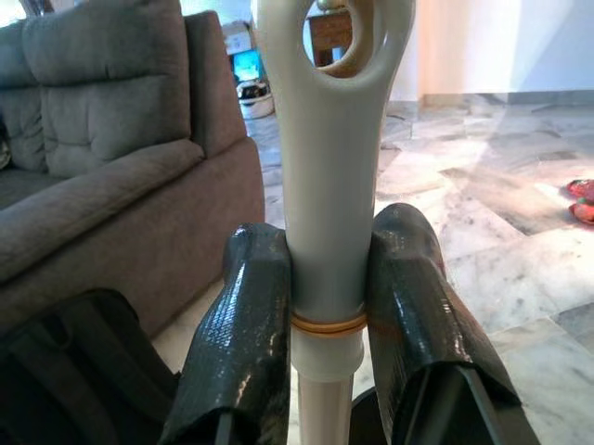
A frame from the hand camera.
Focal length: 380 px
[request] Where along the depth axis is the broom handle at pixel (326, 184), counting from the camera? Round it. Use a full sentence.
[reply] Relative to the camera, the broom handle at pixel (326, 184) sits at a depth of 7 centimetres.
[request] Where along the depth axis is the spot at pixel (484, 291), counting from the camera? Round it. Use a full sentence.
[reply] Relative to the camera, the spot at pixel (484, 291) sits at a depth of 107 centimetres.
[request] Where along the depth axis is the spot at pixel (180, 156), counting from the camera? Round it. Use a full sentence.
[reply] Relative to the camera, the spot at pixel (180, 156) sits at a depth of 98 centimetres.
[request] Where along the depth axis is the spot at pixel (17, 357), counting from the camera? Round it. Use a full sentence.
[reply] Relative to the camera, the spot at pixel (17, 357) sits at a depth of 72 centimetres.
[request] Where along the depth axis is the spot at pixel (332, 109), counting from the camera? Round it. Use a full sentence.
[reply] Relative to the camera, the spot at pixel (332, 109) sits at a depth of 7 centimetres.
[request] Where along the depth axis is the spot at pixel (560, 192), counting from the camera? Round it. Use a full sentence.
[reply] Relative to the camera, the spot at pixel (560, 192) sits at a depth of 142 centimetres.
